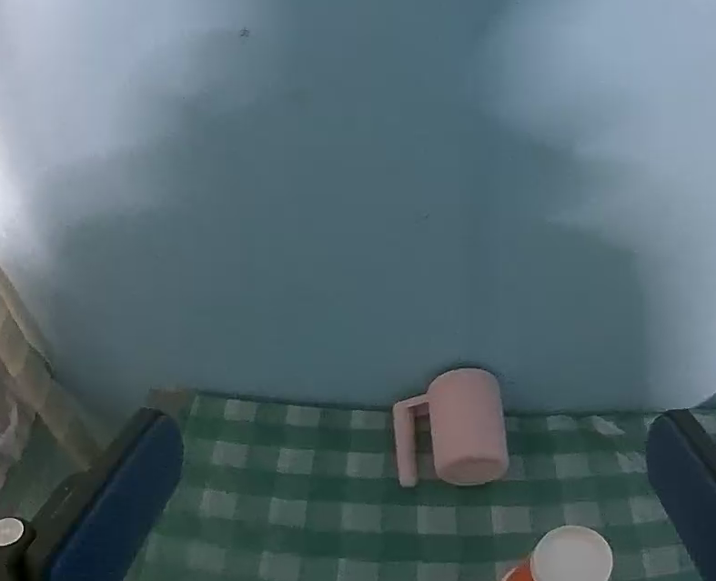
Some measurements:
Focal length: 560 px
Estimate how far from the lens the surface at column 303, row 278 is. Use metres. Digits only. 0.495
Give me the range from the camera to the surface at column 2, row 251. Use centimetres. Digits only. 53.0
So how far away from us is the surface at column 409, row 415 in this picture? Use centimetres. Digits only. 56.5
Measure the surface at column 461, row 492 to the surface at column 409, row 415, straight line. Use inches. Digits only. 3.9
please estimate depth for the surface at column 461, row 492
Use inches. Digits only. 20.1
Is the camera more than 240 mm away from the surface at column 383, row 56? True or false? True
